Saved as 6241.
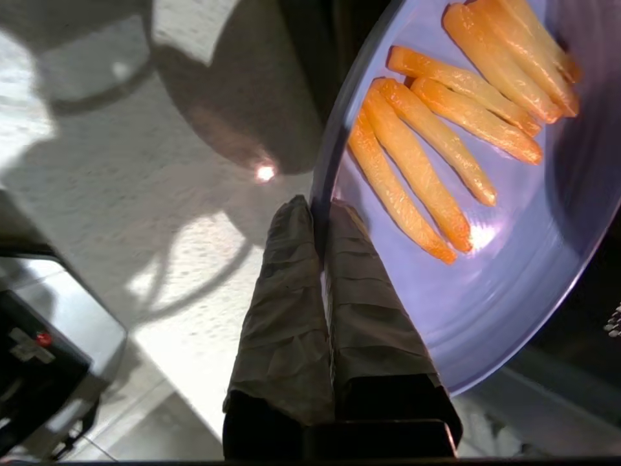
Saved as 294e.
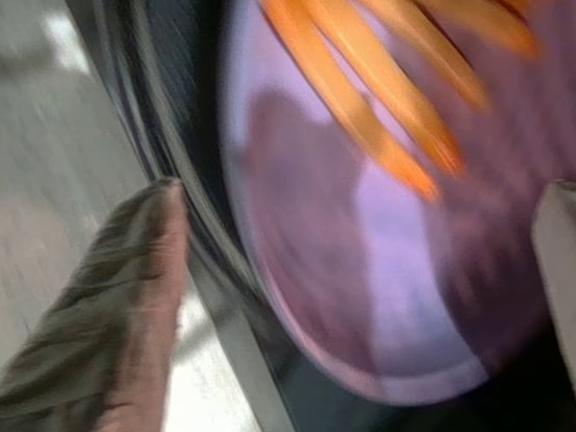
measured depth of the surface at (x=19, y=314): 23 cm.
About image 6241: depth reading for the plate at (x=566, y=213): 23 cm.
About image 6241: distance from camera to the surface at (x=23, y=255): 73 cm.
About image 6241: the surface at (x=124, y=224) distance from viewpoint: 22 cm.
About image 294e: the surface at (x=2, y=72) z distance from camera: 21 cm.
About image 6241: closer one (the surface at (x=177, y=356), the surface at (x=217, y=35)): The surface at (x=217, y=35).
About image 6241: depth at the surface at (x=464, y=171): 19 cm.
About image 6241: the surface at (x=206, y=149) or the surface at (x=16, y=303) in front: The surface at (x=206, y=149).
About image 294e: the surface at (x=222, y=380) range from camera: 29 cm.
